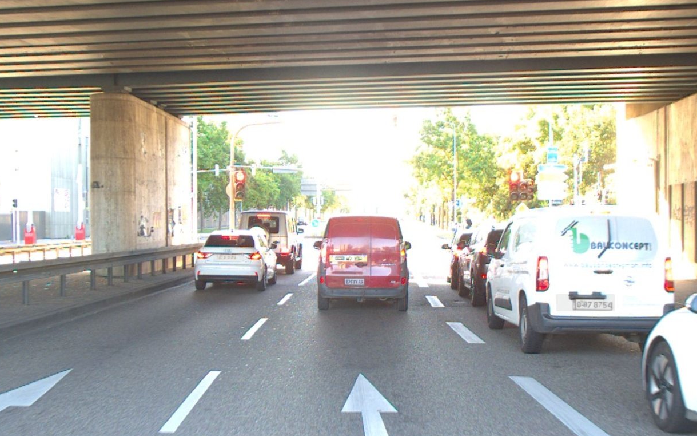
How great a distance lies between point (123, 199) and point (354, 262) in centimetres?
971

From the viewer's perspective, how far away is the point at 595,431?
7347 mm

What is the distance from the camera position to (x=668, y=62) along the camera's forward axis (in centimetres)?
2306

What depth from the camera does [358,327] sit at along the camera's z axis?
48.9ft

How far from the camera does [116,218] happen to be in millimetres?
24706

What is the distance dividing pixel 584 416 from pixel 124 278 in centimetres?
1815

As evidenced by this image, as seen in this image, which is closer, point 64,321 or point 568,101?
point 64,321

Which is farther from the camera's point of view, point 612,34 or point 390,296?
point 612,34

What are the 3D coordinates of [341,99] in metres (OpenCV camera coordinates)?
(-0.24, -3.46, 28.55)

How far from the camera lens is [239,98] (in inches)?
1099

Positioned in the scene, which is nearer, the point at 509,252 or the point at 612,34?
the point at 509,252

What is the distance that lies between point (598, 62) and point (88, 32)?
498 inches

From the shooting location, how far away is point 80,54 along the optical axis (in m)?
20.6

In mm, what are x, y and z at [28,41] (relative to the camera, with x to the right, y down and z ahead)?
(-6493, -3407, 18627)

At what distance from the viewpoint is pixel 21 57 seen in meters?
20.8

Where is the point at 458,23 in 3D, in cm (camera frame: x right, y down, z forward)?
(206, -347, 1743)

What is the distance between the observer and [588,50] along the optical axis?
20.6 metres

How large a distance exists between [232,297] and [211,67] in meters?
5.36

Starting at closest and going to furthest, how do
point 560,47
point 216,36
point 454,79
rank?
point 216,36 < point 560,47 < point 454,79

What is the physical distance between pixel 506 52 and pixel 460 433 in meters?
15.0

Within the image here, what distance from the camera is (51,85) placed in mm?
25907

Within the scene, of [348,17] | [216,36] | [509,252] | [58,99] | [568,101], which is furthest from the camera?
[568,101]

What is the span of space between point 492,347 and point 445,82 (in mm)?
13674
